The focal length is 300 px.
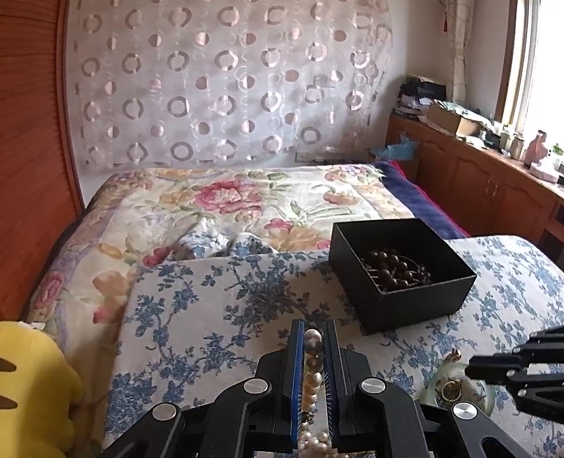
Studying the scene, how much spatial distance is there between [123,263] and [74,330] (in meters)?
0.268

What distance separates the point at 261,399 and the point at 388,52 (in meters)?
2.413

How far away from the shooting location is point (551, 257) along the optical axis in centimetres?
110.8

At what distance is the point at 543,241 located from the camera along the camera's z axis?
1020 mm

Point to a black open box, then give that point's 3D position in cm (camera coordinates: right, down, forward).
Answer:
[401, 274], at (13.3, 5.0, 31.0)

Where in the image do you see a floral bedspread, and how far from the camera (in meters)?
(242, 202), 1.133 meters

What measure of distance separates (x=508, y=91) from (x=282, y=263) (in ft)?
6.830

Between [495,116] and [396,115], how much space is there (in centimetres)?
78.4

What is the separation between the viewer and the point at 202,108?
1.840 meters

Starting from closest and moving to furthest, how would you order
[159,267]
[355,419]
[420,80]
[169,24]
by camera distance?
1. [355,419]
2. [159,267]
3. [169,24]
4. [420,80]

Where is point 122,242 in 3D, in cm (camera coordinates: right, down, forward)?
(-48.8, 3.2, 80.9)

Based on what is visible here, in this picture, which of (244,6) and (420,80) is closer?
(244,6)

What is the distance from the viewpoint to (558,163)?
1086 millimetres

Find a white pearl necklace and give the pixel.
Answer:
(313,377)

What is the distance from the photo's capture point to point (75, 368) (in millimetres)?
432

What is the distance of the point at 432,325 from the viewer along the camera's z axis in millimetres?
276

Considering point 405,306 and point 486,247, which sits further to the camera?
point 486,247

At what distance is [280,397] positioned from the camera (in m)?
0.070

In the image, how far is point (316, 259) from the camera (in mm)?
373

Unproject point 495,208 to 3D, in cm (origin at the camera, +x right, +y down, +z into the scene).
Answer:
(113.6, -13.5, 128.6)

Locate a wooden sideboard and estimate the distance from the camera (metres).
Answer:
(497,178), 1.256 metres

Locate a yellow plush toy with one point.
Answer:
(2, 423)
